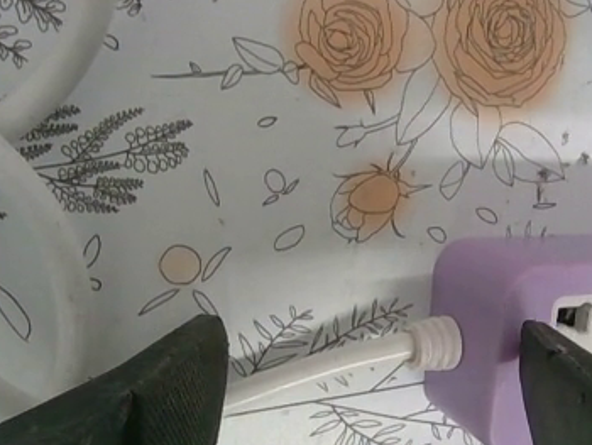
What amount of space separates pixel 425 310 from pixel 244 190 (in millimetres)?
59

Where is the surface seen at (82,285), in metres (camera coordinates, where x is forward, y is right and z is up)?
(0.145, -0.045, -0.013)

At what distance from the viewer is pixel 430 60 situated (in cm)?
16.1

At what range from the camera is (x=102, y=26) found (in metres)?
0.14

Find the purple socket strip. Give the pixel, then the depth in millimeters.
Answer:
(489, 298), 150 millimeters

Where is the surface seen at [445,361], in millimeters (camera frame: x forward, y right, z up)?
(158, 37, -34)

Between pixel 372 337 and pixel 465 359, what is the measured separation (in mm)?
25

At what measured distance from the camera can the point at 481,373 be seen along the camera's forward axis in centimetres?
15.2

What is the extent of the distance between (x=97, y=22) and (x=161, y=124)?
2.3 centimetres

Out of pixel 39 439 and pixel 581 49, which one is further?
pixel 581 49

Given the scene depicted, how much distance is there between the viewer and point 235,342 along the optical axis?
0.16 meters

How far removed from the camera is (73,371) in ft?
0.48

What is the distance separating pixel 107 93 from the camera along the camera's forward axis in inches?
5.53

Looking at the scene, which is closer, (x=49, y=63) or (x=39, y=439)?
(x=39, y=439)

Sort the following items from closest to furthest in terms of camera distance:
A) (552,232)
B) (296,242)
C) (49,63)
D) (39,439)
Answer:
(39,439)
(49,63)
(296,242)
(552,232)

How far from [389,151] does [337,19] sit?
33 mm

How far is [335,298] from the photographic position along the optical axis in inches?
6.47

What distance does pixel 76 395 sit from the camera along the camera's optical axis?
0.329ft
